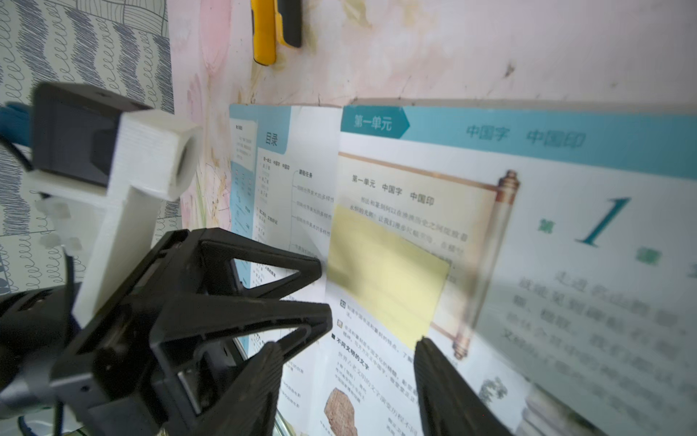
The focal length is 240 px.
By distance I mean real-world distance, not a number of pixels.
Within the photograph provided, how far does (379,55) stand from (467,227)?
92mm

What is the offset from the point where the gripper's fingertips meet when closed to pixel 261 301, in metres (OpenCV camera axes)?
(-0.046, -0.006, 0.037)

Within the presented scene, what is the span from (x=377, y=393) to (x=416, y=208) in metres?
0.113

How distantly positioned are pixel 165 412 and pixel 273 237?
0.434 ft

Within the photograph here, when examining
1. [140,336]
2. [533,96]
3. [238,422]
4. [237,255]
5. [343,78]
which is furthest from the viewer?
[237,255]

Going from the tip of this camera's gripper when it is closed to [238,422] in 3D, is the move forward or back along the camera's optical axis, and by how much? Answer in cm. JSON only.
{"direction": "back", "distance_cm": 3.4}

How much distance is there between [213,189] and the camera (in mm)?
352

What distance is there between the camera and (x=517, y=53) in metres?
0.086

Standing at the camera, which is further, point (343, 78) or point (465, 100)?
point (343, 78)

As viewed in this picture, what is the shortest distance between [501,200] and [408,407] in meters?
0.117

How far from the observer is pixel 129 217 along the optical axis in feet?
0.365

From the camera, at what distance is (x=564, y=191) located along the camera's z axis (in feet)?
0.262

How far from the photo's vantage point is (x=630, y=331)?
0.239ft

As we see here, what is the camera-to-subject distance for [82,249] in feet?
0.389

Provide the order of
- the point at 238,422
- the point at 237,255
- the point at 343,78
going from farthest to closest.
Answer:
1. the point at 237,255
2. the point at 343,78
3. the point at 238,422

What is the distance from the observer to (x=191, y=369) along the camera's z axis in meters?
0.113

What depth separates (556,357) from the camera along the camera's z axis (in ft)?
0.283

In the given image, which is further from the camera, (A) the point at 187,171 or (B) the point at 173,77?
(B) the point at 173,77

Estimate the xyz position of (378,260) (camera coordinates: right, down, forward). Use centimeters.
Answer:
(1.9, 2.5, 14.0)

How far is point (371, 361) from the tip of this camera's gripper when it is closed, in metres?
0.071

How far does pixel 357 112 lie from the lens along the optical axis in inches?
5.48

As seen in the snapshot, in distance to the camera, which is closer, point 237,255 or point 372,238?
point 372,238

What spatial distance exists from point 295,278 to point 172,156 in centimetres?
10.8

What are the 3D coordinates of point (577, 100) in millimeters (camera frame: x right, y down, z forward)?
(72, -33, 76)

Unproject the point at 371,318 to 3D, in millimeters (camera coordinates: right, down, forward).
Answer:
(17, 60, 150)

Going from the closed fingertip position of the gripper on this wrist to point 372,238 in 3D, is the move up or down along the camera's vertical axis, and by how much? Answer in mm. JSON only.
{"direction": "up", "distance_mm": 38}

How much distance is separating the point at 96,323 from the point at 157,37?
583 mm
